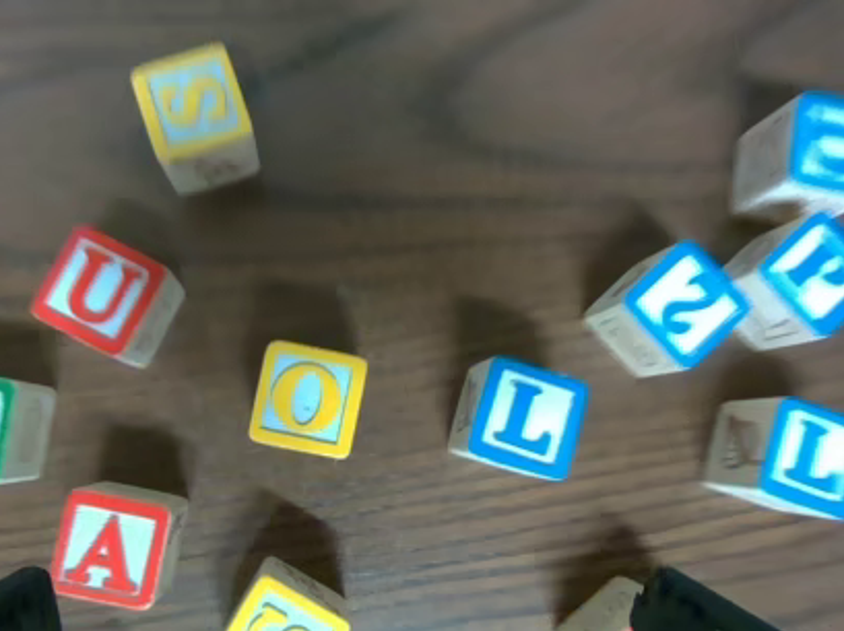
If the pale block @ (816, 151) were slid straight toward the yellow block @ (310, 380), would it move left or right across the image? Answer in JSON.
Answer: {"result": "left"}
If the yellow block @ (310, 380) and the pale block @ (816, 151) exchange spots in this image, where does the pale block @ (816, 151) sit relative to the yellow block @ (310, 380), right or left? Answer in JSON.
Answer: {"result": "left"}
